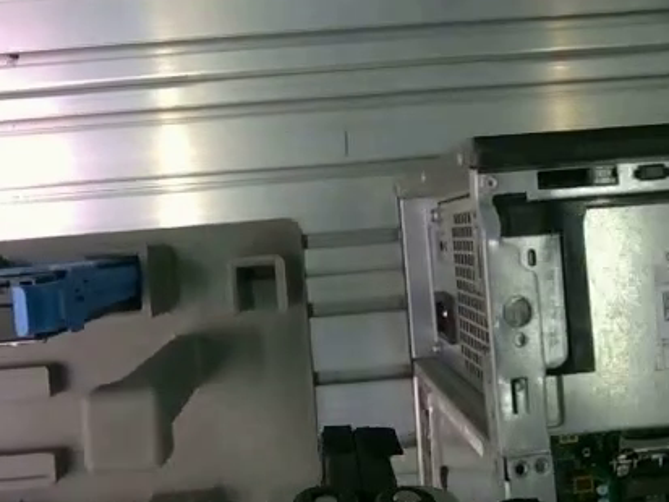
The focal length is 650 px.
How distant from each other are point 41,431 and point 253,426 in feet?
0.391

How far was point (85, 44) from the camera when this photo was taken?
368 millimetres

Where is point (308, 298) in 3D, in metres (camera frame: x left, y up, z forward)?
(0.015, -0.027, 0.377)

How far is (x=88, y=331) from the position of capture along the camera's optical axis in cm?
36.2

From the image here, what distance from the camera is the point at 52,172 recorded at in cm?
36.9

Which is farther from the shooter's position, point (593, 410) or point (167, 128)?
point (167, 128)

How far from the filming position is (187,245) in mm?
368

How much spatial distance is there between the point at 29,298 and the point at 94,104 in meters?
0.196

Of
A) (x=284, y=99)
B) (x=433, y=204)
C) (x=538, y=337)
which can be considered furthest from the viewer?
(x=284, y=99)

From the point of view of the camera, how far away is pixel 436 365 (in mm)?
348

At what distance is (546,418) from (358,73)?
0.236m

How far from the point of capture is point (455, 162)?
9.20 inches

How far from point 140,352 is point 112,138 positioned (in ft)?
0.410

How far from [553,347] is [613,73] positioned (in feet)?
0.795

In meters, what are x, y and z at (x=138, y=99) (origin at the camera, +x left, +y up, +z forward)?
(0.116, 0.089, 0.370)

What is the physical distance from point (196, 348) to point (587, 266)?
8.92 inches

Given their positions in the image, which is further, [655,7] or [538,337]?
[655,7]

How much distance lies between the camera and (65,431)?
1.189 ft

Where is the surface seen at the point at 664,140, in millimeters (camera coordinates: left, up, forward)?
(-108, 36, 211)

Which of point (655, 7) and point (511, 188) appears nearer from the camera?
point (511, 188)

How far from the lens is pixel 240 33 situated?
37.2 cm

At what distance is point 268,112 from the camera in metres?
0.375

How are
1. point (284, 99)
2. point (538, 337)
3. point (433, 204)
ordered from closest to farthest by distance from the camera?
point (538, 337)
point (433, 204)
point (284, 99)
